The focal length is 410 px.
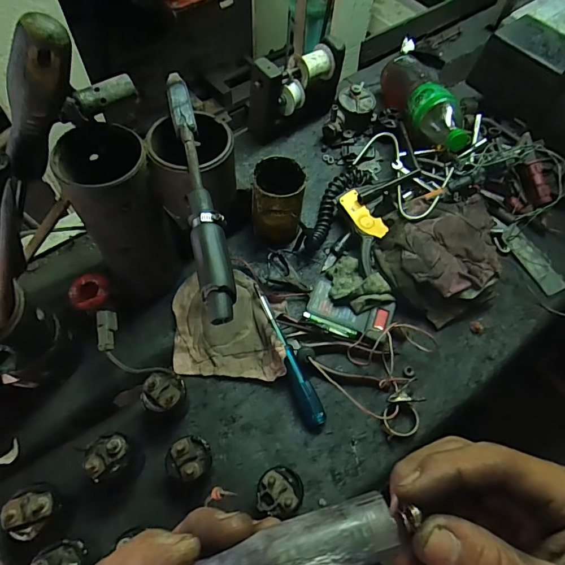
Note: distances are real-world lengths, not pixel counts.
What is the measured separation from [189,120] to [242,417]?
1.182 ft

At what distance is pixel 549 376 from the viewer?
5.061 ft

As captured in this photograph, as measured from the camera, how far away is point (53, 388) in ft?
1.666

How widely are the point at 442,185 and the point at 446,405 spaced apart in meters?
0.336

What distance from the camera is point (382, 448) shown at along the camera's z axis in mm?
515

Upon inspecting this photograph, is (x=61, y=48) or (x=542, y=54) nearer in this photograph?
(x=61, y=48)

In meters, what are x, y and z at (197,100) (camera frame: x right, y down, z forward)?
(-0.193, -0.415, 0.928)

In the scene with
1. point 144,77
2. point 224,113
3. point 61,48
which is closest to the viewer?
point 61,48

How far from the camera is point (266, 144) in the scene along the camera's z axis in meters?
0.743

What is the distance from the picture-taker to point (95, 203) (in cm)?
40.3

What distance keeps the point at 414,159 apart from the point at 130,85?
462 millimetres

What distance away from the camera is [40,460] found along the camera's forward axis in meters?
0.487

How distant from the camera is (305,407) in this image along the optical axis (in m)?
0.519

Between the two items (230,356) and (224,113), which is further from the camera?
(224,113)

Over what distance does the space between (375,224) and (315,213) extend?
10.4cm

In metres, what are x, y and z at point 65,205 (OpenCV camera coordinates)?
(-0.223, -0.079, 0.418)

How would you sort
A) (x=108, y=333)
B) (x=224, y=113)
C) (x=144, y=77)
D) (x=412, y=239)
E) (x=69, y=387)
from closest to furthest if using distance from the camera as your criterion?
(x=108, y=333) < (x=69, y=387) < (x=412, y=239) < (x=224, y=113) < (x=144, y=77)

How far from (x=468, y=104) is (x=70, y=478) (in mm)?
888

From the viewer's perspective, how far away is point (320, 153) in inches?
29.23

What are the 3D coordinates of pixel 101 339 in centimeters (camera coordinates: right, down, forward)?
(-20.4, 6.4, 46.2)

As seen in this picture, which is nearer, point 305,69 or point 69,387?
point 69,387

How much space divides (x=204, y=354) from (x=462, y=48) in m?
0.918

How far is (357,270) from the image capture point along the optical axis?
0.611m
